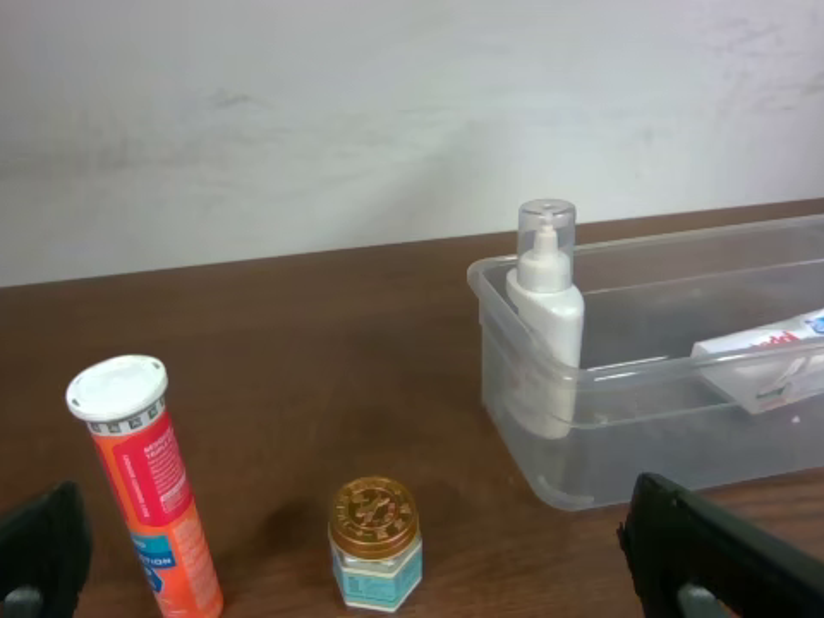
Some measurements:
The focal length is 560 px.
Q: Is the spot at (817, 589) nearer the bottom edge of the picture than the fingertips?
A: yes
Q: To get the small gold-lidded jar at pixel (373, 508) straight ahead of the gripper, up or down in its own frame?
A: down
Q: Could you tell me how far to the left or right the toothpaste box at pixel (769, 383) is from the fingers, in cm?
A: right 19.1 cm
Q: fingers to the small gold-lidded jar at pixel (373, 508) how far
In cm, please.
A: 16.1 cm
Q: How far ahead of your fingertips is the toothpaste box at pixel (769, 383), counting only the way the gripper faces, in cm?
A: 14.6 cm
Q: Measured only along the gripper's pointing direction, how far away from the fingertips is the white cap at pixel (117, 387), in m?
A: 0.094 m
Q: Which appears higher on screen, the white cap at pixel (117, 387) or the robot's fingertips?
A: the white cap at pixel (117, 387)
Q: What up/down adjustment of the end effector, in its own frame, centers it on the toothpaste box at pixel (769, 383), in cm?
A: down 7.2 cm
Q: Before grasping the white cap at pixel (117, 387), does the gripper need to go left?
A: yes
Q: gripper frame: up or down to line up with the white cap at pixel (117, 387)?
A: down
